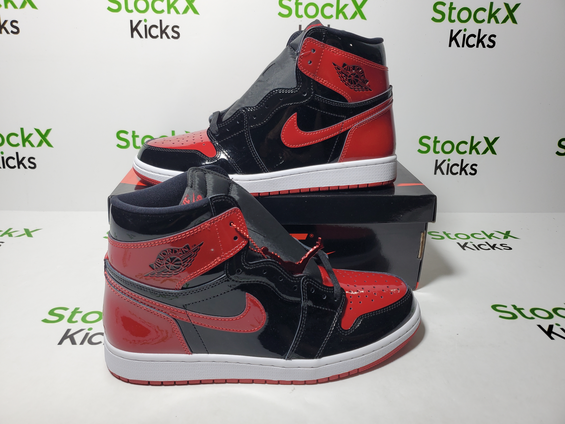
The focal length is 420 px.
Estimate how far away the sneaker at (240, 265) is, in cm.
38.5
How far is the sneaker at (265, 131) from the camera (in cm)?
46.3
